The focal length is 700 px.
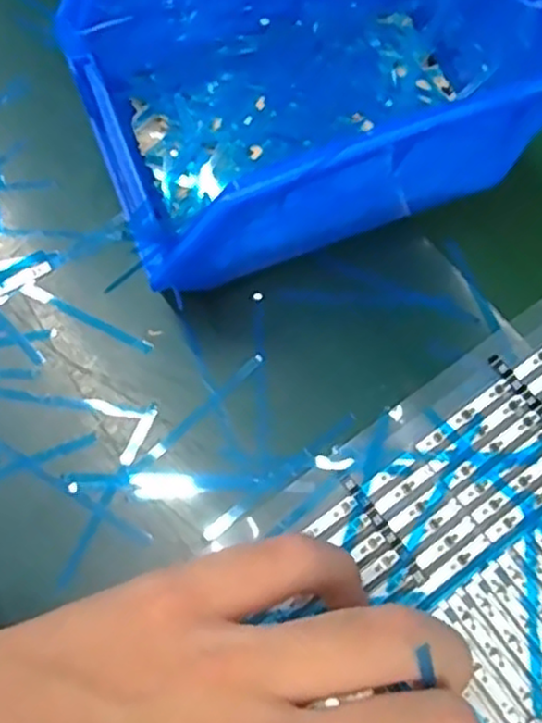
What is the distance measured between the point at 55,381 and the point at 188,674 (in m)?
0.11

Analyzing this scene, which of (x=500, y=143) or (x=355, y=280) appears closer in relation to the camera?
(x=500, y=143)

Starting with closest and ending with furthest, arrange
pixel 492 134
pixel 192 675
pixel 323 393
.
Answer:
1. pixel 192 675
2. pixel 492 134
3. pixel 323 393

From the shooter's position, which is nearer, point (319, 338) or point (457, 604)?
point (457, 604)

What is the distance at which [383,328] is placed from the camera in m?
0.24

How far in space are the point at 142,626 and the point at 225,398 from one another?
8.7 cm

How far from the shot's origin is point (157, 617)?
164 millimetres

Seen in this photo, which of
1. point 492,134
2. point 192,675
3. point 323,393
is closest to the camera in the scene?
point 192,675

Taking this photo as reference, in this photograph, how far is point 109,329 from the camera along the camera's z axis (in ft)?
0.78

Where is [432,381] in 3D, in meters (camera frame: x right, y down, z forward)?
(0.053, 0.006, 0.233)

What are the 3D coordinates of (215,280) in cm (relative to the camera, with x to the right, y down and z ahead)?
(-1.9, -2.7, 23.4)

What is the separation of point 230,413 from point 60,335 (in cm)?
6.4

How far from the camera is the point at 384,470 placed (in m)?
0.22

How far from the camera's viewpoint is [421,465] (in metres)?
0.22

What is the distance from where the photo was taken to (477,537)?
8.57 inches

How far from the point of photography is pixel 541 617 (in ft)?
0.69

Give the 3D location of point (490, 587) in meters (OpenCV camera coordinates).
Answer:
(0.065, 0.067, 0.214)

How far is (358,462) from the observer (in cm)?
22.5

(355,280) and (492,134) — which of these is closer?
(492,134)

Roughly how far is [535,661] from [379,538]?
0.06m

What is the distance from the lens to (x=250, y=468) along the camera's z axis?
0.740 ft

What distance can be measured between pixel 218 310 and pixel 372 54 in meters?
0.11

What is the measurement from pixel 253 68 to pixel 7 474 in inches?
6.38
